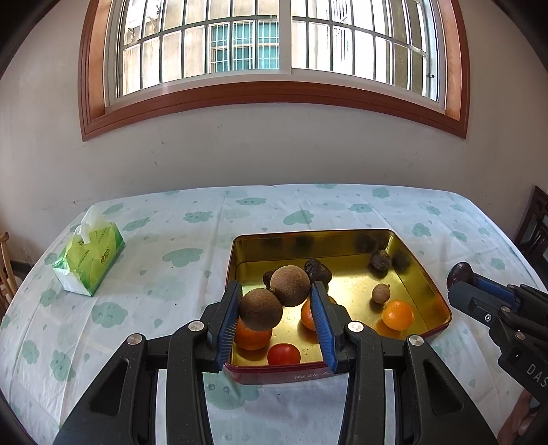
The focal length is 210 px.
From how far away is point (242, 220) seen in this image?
40.6 cm

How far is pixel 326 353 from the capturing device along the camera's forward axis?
78mm

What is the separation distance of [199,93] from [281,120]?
260mm

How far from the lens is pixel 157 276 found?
27.6cm

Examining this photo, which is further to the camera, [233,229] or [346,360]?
[233,229]

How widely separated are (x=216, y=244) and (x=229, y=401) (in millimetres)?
248

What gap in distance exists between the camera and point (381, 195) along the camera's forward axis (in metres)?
0.515

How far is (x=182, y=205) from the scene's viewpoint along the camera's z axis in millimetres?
463

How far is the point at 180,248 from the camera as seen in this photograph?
334 mm

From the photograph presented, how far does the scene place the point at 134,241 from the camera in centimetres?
34.7

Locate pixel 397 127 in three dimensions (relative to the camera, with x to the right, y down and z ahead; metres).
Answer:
(0.419, -0.359, 0.573)

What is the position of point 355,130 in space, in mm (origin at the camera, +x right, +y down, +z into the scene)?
(254, -324, 583)

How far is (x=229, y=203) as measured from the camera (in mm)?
465

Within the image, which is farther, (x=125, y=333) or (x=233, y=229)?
(x=233, y=229)

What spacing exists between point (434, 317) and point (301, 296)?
0.659ft

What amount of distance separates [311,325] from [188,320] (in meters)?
0.143

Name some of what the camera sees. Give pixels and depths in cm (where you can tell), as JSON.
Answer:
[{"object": "counter", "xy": [171, 274], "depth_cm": 28.3}, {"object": "gold tin", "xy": [421, 272], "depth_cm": 21.8}, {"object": "tissue pack", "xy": [90, 257]}]

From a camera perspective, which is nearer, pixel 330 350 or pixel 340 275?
pixel 330 350
